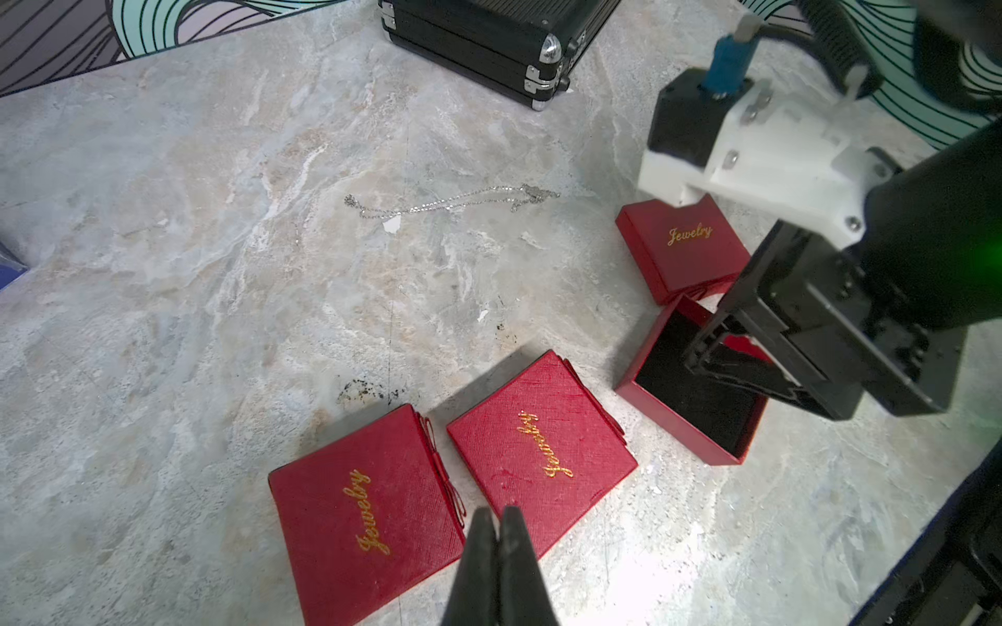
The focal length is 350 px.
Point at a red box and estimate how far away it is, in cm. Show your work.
Position in the image: (687, 249)
Endpoints: (638, 267), (727, 222)
Apparent size = √((727 - 638)² + (267 - 222)²) = 100 px
True size ≈ 8.8 cm
Distance from the camera = focal length · true size / apparent size = 350 · 8.8 / 100 = 30.8 cm
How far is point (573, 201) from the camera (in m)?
0.332
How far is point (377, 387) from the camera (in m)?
0.254
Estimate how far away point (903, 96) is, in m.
0.435
